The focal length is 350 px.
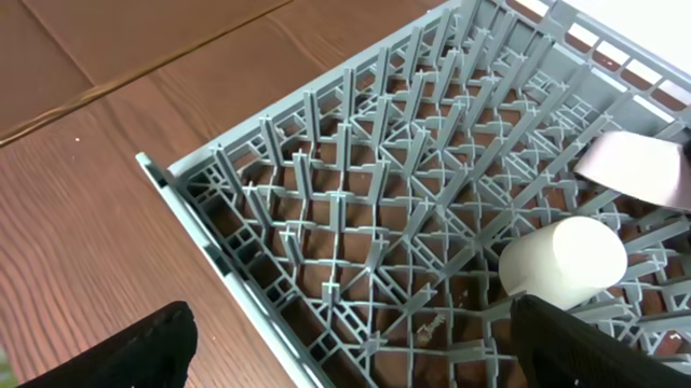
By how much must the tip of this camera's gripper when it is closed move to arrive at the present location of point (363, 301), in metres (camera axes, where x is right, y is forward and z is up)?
(0.016, 0.245, -0.070)

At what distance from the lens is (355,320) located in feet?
1.084

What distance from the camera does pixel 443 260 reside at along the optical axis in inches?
14.28

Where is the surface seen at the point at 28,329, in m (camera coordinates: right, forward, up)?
(-0.302, 0.328, -0.127)

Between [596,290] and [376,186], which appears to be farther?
[376,186]

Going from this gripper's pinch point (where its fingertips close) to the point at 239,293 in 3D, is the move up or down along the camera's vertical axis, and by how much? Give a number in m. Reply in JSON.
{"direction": "down", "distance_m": 0.037}

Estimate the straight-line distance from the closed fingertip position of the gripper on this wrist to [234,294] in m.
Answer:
0.178

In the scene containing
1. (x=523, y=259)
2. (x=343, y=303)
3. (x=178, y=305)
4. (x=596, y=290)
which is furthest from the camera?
(x=343, y=303)

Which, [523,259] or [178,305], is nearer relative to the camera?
[178,305]

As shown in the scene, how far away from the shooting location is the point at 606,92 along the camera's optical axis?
0.432m

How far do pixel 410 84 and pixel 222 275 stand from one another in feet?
1.148

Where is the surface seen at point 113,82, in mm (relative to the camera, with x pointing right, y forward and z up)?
(-310, 459, 149)

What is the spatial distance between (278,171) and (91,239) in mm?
209

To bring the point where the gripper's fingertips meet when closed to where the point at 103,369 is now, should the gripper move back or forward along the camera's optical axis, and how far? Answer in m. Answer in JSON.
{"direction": "back", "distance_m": 0.032}

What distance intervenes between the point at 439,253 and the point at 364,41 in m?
0.339

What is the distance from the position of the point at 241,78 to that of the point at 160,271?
10.72 inches

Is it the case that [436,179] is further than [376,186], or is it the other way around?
[436,179]

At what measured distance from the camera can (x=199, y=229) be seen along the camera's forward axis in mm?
274

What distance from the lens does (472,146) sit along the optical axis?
41.4 centimetres

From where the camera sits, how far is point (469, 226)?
0.382 metres

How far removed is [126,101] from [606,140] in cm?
55.5

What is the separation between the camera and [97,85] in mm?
451

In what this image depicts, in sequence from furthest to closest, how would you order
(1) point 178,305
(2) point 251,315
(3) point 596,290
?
(3) point 596,290 → (2) point 251,315 → (1) point 178,305

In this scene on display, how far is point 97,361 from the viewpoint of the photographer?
0.064 meters

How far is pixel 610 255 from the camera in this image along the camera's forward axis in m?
0.268

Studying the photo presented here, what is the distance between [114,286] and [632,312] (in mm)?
520

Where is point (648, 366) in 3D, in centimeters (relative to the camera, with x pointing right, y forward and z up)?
(4.9, 5.7, -2.8)
